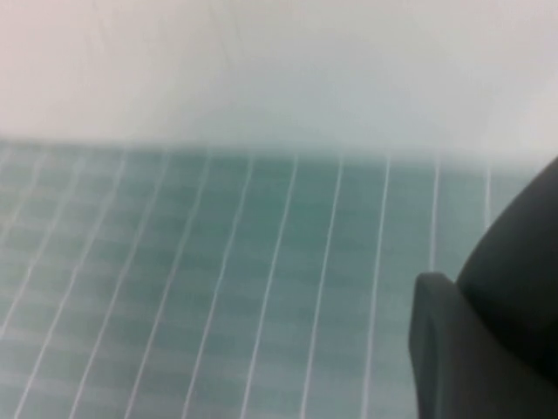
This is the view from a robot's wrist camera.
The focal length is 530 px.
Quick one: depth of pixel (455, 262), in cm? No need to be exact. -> 50 cm
